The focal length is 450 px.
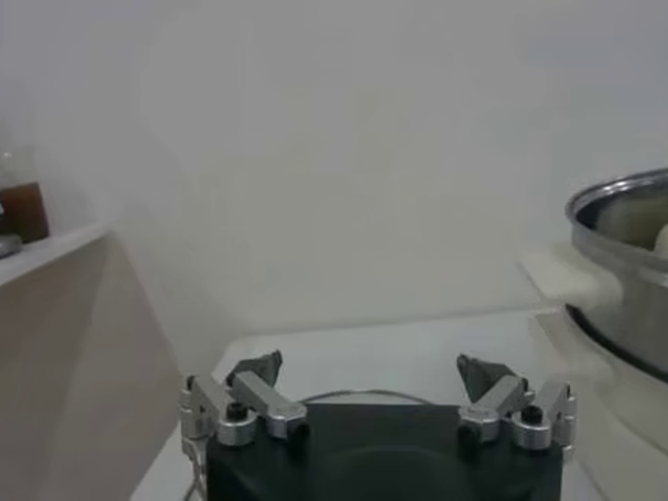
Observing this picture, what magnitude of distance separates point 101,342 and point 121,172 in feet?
0.97

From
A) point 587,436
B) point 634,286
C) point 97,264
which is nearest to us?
point 634,286

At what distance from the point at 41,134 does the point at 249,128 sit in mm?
320

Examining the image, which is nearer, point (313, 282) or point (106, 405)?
point (313, 282)

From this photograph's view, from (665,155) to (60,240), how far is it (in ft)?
2.71

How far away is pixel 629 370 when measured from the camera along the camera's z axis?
261mm

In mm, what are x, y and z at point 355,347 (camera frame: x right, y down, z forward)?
(31, 133, 614)

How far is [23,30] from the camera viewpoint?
2.085ft

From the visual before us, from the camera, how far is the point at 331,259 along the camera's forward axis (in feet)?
2.17

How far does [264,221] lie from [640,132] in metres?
0.52

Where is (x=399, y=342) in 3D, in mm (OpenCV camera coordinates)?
(90, 125, 608)

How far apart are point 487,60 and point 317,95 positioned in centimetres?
22.3

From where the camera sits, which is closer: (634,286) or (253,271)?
(634,286)

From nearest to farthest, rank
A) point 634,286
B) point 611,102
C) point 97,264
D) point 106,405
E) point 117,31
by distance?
point 634,286 → point 611,102 → point 117,31 → point 97,264 → point 106,405

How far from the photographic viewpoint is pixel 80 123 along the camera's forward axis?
2.173 ft

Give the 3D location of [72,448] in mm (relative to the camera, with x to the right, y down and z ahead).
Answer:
(-483, 366, 842)

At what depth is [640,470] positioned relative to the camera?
279 millimetres

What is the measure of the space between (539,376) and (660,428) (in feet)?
0.81

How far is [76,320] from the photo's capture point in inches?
29.91

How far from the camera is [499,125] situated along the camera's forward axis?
1.884ft

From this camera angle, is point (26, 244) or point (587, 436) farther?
point (26, 244)

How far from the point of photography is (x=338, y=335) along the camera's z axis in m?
0.66

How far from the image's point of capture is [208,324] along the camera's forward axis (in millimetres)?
725
